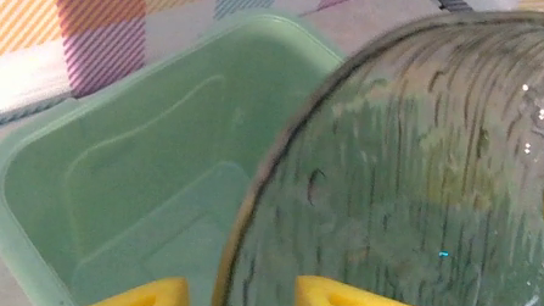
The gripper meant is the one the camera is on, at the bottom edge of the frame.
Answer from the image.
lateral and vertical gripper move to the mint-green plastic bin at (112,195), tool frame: left 10 cm and down 15 cm
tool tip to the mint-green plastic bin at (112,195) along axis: 25 cm
